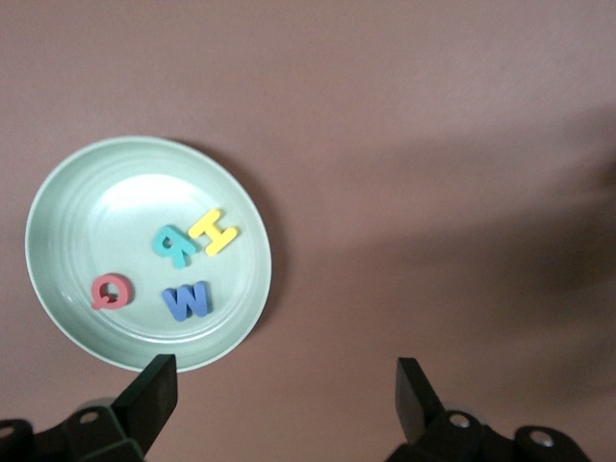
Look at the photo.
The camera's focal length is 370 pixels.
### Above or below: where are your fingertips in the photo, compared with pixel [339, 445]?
The fingertips appear above pixel [339, 445] in the photo.

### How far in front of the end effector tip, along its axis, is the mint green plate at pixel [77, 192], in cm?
About 14.6 cm.

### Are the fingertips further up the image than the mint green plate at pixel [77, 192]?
No.

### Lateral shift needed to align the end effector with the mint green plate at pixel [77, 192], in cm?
Something like 18.1 cm left.

